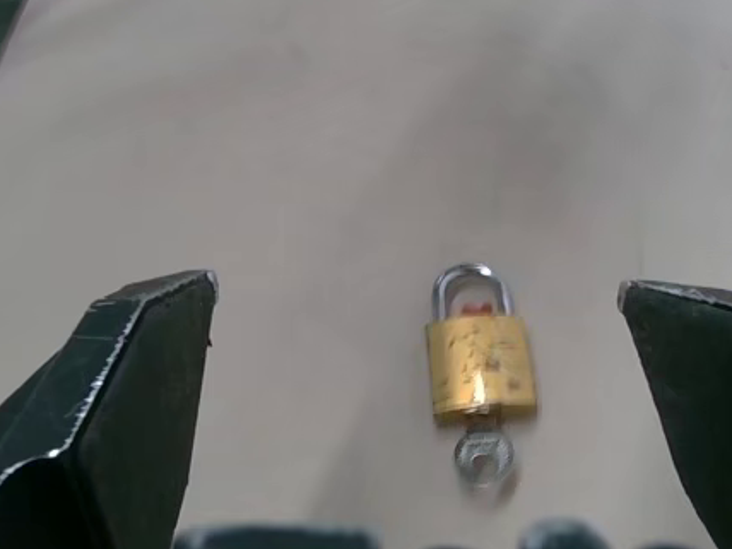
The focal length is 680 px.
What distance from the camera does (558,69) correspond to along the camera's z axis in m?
0.204

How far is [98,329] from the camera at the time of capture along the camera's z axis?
72 mm

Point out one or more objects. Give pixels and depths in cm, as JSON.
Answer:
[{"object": "key", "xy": [478, 457], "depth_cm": 13.8}]

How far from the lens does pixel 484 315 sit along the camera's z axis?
151mm

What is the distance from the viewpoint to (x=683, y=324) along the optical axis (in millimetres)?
86

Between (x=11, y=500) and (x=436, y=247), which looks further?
(x=436, y=247)

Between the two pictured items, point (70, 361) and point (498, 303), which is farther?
point (498, 303)

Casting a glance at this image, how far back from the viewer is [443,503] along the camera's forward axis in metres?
0.135

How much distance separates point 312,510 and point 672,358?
7.9 cm

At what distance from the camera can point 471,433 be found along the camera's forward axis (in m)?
0.141

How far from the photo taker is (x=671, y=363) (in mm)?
89

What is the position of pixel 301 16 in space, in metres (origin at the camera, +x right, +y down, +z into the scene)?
(-0.023, -0.092, 0.237)

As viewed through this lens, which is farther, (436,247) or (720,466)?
(436,247)

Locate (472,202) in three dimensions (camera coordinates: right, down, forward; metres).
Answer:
(0.028, -0.019, 0.177)

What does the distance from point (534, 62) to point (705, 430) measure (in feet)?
0.499

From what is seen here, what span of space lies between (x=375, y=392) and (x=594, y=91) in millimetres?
114

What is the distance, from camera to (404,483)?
138 millimetres
